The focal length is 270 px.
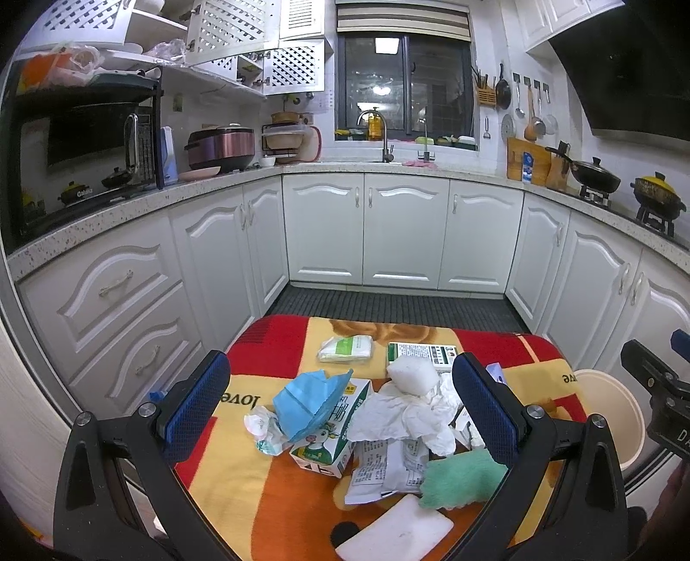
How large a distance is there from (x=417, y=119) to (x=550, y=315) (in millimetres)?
1638

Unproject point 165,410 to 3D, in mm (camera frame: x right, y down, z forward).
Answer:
(-56, 41, 63)

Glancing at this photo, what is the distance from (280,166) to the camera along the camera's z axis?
4.327 ft

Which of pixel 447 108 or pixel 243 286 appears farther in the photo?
pixel 447 108

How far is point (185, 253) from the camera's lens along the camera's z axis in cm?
67.8

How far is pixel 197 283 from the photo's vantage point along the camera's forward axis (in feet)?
2.462

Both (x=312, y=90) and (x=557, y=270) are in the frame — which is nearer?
(x=557, y=270)

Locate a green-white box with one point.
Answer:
[421,351]

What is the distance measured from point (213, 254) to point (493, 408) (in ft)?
2.992

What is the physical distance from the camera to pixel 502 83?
1185 millimetres

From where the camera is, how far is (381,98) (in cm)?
167.1

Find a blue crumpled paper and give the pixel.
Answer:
(308, 404)

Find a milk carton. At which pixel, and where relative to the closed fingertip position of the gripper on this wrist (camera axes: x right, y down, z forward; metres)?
(332,436), offset (-0.008, 0.115, 0.096)

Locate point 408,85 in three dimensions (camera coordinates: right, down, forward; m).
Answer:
(0.516, -1.516, 1.586)

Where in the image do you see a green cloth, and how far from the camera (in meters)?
(462, 477), 0.166 meters

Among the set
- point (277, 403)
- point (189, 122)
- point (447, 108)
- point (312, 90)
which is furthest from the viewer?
point (447, 108)

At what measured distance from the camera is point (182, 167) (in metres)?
1.068

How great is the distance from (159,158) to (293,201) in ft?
2.933

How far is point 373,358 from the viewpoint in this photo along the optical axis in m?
0.387

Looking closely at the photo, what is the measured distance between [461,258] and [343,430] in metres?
1.421

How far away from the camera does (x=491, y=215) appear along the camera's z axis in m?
1.287
